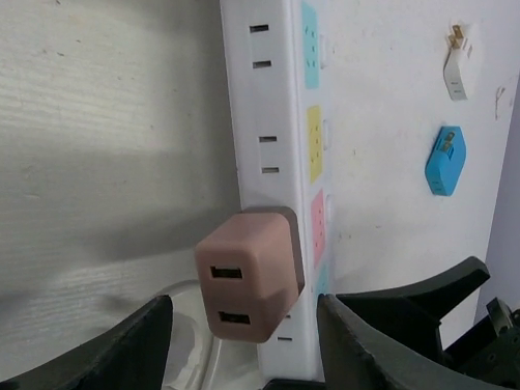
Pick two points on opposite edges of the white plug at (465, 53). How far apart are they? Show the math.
True span: about 7.2 cm
Edges: (458, 99), (470, 25)
Span in the image = sqrt((470 - 458)^2 + (99 - 25)^2) = 75 px
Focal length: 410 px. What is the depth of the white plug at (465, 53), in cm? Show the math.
Depth = focal length * true span / span in the image = 410 * 7.2 / 75 = 39.4 cm
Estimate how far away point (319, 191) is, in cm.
19.8
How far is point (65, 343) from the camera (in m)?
0.17
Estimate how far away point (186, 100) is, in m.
0.19
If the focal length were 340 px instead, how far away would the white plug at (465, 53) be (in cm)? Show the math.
Depth = focal length * true span / span in the image = 340 * 7.2 / 75 = 32.6 cm
